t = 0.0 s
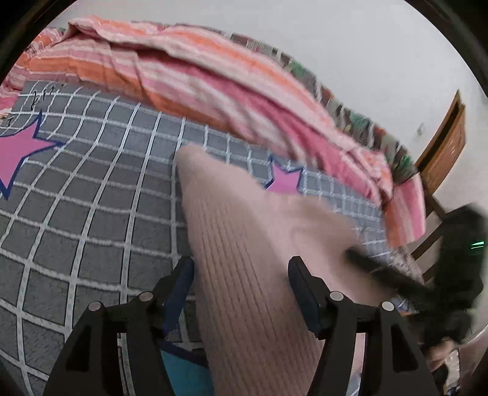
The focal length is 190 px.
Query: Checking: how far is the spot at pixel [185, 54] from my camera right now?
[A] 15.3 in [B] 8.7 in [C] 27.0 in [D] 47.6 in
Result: B
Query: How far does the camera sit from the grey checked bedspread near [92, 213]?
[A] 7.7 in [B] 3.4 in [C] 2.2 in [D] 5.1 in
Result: D
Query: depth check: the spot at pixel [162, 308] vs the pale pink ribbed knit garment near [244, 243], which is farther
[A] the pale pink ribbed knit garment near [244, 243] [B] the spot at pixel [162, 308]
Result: A
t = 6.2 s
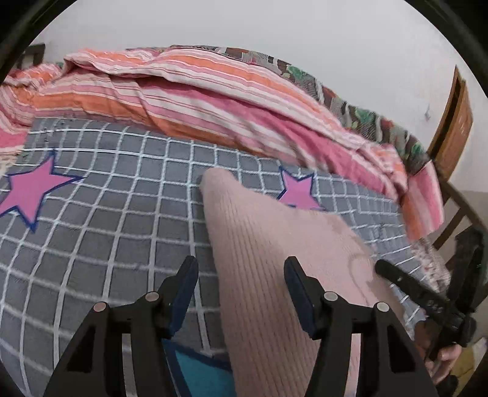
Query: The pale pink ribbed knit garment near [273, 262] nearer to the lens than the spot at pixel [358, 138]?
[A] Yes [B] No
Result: A
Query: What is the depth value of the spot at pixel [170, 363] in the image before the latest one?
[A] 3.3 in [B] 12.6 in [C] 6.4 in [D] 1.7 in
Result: A
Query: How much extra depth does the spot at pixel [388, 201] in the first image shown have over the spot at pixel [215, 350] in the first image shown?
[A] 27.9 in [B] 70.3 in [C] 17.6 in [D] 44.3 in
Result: C
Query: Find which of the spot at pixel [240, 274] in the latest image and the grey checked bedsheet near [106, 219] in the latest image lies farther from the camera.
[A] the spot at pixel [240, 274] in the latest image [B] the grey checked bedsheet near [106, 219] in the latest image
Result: B
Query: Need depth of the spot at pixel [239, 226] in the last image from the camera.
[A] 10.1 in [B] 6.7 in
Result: B
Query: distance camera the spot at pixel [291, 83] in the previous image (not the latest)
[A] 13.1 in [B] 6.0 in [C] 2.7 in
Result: A
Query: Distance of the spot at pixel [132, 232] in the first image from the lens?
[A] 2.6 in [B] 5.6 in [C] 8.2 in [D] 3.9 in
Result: B
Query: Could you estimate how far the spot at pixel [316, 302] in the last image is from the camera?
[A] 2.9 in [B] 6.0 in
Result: A
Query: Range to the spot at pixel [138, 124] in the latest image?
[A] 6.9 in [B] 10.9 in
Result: B
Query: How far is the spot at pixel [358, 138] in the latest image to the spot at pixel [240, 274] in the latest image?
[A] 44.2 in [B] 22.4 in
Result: B
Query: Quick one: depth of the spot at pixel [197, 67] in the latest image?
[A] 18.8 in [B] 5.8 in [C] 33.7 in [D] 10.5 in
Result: D
